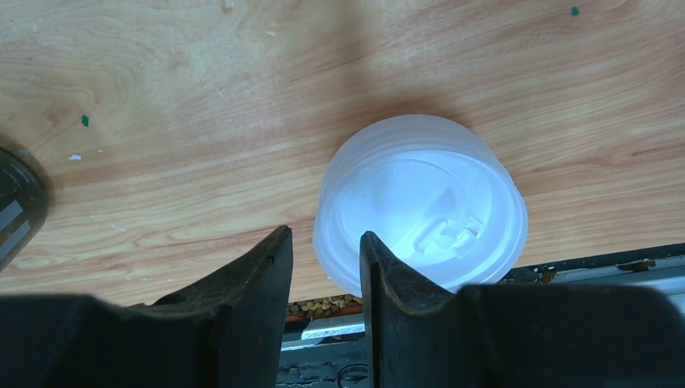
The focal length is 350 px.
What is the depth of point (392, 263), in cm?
10.0
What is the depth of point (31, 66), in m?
0.161
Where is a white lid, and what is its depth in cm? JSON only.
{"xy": [422, 189], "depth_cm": 15.8}
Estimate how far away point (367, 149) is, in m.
0.147
